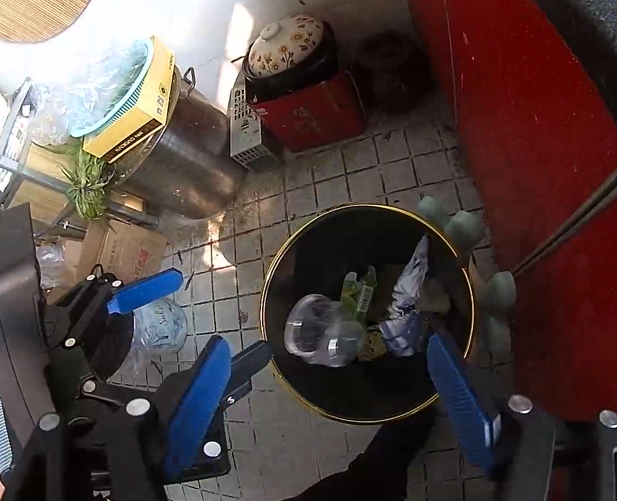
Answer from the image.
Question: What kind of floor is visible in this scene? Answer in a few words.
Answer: A grey tiled floor

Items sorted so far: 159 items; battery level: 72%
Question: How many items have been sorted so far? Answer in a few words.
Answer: 159 items

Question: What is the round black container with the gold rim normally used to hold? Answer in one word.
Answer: Trash

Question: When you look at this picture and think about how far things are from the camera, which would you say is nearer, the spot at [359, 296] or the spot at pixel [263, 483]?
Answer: the spot at [359, 296]

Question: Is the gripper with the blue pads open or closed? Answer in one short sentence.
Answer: The gripper is open.

